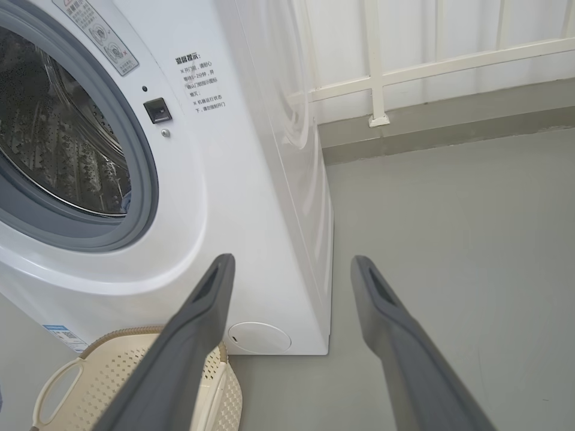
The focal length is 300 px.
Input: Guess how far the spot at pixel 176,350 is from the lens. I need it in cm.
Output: roughly 6.7 centimeters
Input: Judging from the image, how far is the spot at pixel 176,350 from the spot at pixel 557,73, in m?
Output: roughly 1.358 meters
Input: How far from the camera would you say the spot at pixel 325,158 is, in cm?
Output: roughly 100.1 centimeters
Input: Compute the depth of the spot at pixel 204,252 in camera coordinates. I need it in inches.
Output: roughly 14.5 inches
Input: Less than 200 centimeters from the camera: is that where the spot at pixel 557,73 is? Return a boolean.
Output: true
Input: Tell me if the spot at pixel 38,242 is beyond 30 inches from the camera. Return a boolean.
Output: false
